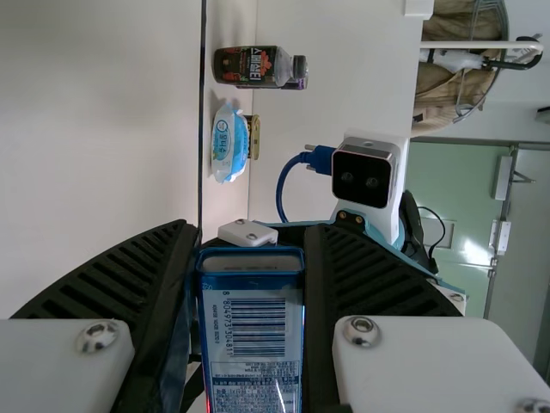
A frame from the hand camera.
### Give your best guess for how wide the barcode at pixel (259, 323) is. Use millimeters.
My estimate is 17 mm.

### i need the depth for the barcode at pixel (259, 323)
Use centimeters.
Close to 11.0 cm.

